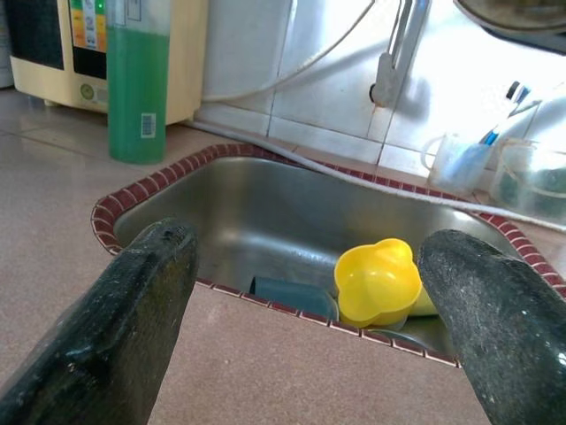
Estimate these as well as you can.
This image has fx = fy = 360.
Question: Give the depth of the yellow cup at (378, 282) relative to the camera. Measure in m. Round it. Number only.
Answer: 0.46

Question: Point (189, 356) closer than 0.08 m to the lens? Answer yes or no.
Answer: No.

Question: Judging by depth only, is point (461, 409) nearer to the viewer than point (211, 147)? Answer yes or no.
Answer: Yes.

